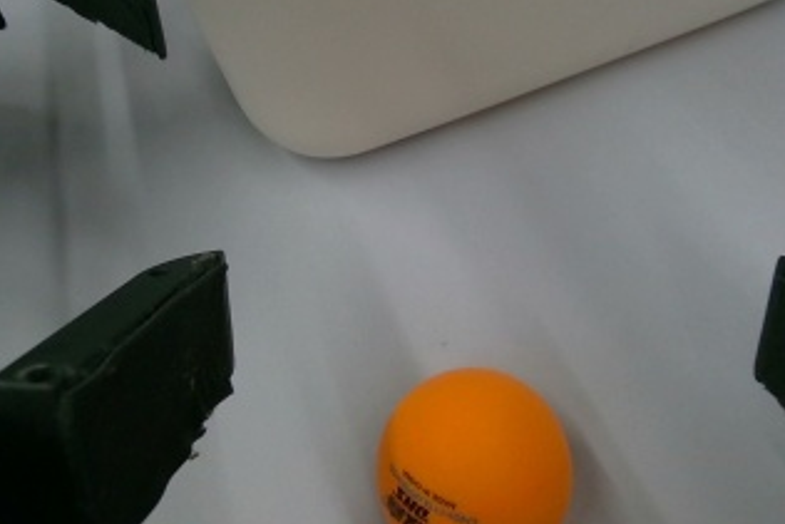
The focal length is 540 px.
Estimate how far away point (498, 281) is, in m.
0.160
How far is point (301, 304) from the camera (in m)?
0.160
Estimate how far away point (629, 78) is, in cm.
20.6
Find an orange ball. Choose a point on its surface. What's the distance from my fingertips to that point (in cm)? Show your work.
Where the fingertips would meet: pixel (481, 259), depth ≈ 11.2 cm
Orange ball: pixel (473, 455), depth ≈ 9.8 cm
Forward = object depth - fingertip depth = 9.8 - 11.2 = -1.4 cm
Right of the fingertips ≈ -0.3 cm
Down from the fingertips ≈ 3.5 cm
Total distance = sqrt(forward^2 + right^2 + down^2) = sqrt((-1.4)^2 + (-0.3)^2 + 3.5^2) = 3.8 cm
